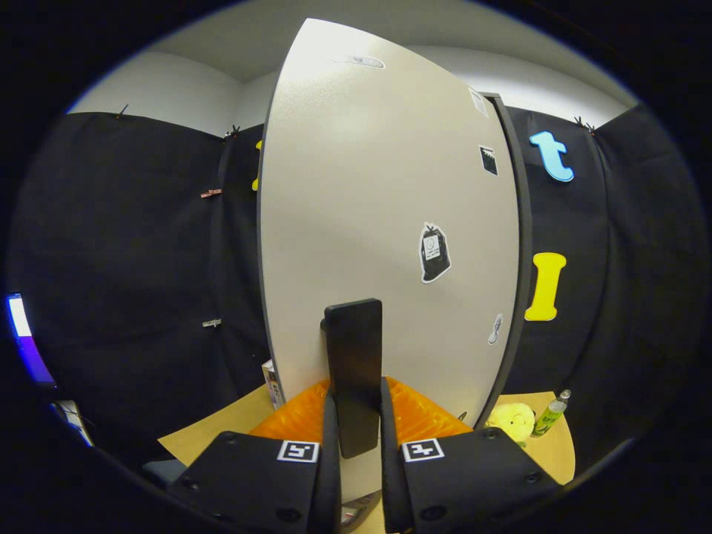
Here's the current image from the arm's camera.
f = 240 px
Taking the spot at (566, 308) as the closer one, how much farther is the spot at (251, 150) (cm)? Answer in JSON.
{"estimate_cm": 27.6}

Taking the spot at (173, 168) as the closer one, how much farther is the spot at (202, 182) (cm)? Answer in JSON.
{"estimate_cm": 15.9}

Taking the spot at (535, 259) as the closer one, how much farther is the spot at (206, 345) (cm)? Answer in JSON.
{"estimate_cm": 23.4}

